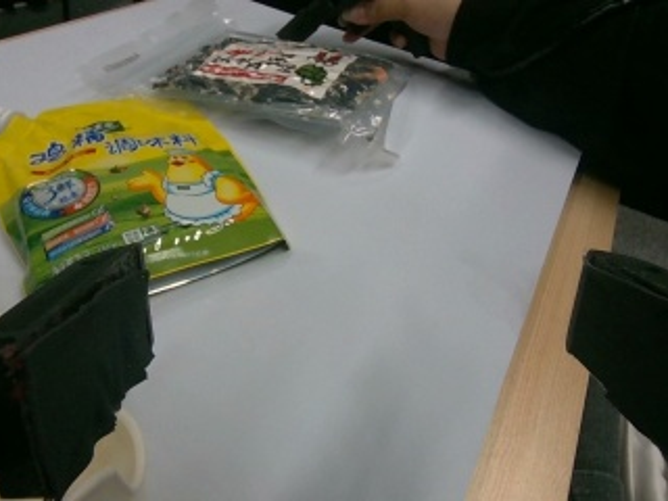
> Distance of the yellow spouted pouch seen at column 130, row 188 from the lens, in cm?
25.3
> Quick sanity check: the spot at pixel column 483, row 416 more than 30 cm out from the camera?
No
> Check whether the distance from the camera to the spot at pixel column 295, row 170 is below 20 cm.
No
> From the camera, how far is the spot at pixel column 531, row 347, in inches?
10.6
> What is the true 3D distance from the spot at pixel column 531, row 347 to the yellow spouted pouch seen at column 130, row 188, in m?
0.250
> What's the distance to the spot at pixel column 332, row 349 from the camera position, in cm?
22.5
